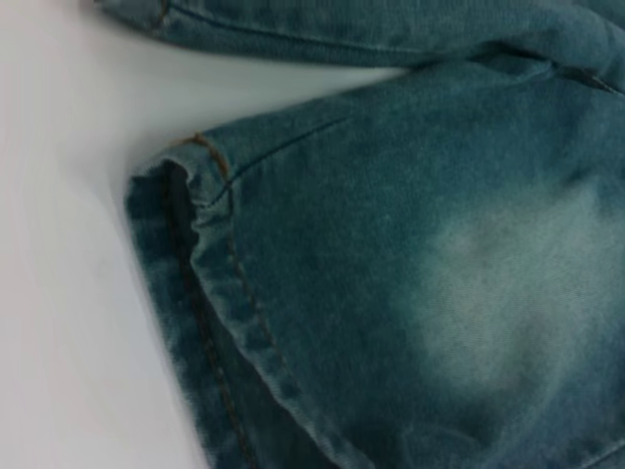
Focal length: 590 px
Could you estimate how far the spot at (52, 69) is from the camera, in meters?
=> It's roughly 0.183 m from the lens.
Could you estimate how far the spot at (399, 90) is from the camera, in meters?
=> It's roughly 0.263 m from the lens.
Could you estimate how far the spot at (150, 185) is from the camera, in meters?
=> It's roughly 0.194 m from the lens.
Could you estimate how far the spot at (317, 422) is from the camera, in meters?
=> It's roughly 0.213 m from the lens.
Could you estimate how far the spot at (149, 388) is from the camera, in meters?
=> It's roughly 0.181 m from the lens.
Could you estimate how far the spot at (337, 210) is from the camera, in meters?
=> It's roughly 0.234 m from the lens.
